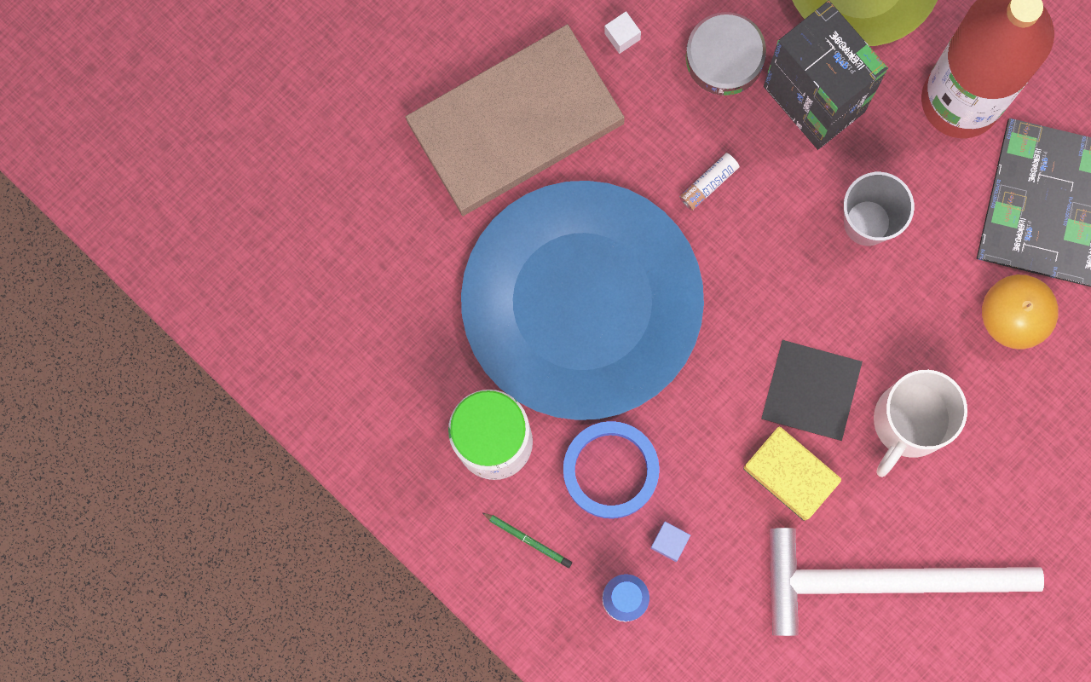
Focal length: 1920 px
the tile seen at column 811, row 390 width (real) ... 0.1 m
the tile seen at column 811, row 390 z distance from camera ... 2.0 m
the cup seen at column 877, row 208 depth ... 2.1 m
